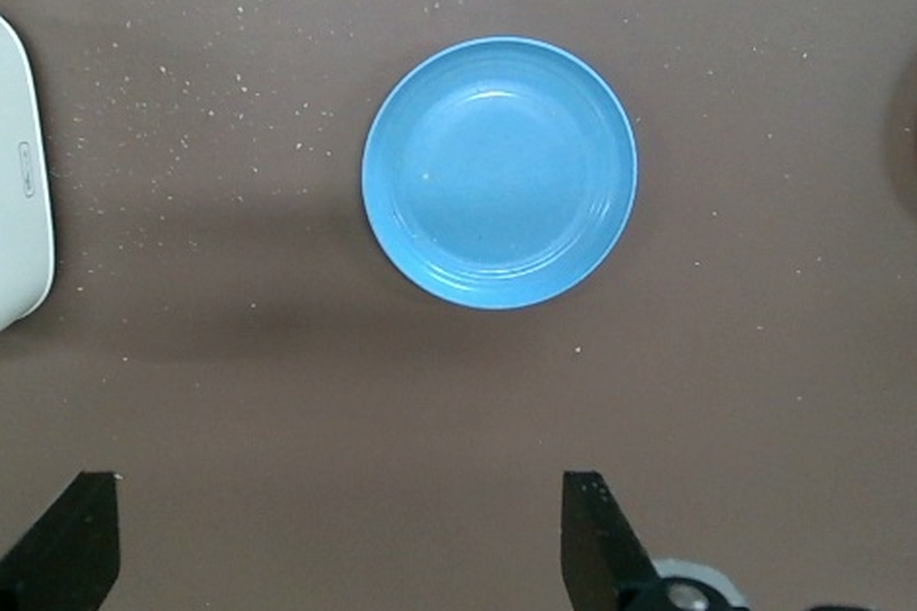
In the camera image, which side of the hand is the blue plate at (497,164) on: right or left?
Right.

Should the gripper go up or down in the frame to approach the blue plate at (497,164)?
Up.

